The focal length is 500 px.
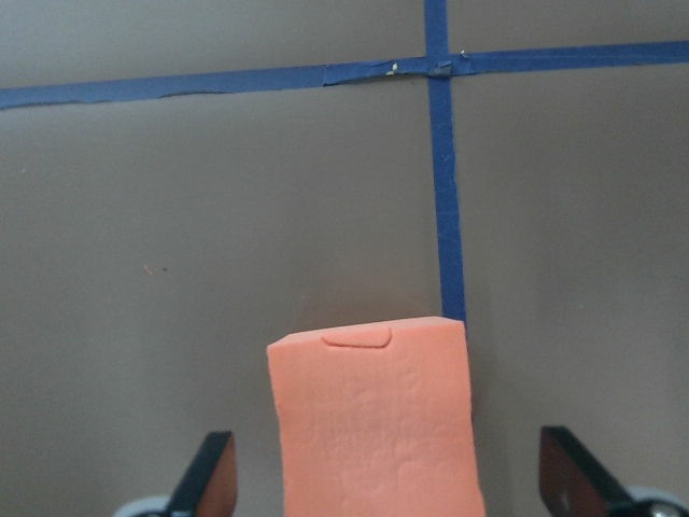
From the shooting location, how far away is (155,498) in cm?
20.8

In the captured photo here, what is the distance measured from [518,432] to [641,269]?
86mm

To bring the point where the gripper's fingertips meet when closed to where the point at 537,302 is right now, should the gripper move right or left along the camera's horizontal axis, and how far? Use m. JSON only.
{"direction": "right", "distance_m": 0.068}

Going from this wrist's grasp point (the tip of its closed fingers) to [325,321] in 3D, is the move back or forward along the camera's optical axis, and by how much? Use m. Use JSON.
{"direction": "forward", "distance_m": 0.051}

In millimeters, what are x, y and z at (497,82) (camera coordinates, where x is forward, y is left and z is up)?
(216, -66, 77)

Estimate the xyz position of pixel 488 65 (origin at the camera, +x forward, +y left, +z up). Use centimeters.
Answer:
(21.7, -6.2, 8.5)

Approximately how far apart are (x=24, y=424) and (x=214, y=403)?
8.2cm

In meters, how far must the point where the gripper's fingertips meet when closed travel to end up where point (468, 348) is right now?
0.066

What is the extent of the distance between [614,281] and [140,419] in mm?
207

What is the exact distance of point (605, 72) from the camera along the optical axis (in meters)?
0.215

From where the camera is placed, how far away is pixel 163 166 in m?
0.216

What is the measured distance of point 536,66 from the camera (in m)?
0.216

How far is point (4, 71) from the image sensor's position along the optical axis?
0.220 m

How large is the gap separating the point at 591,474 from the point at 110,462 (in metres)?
0.185

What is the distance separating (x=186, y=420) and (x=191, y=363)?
2.4 cm

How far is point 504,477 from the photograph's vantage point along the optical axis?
206 millimetres

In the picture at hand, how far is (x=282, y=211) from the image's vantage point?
0.703 ft

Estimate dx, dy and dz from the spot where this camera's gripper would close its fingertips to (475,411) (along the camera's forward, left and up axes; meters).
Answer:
(0.047, -0.041, -0.005)

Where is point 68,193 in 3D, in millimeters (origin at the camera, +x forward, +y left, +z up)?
(216, 120, 29)

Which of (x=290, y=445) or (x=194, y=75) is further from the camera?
(x=194, y=75)

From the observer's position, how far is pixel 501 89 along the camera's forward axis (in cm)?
21.6

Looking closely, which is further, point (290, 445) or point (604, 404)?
point (604, 404)

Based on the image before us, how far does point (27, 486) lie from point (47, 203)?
120 mm

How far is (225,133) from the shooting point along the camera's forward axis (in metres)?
0.217
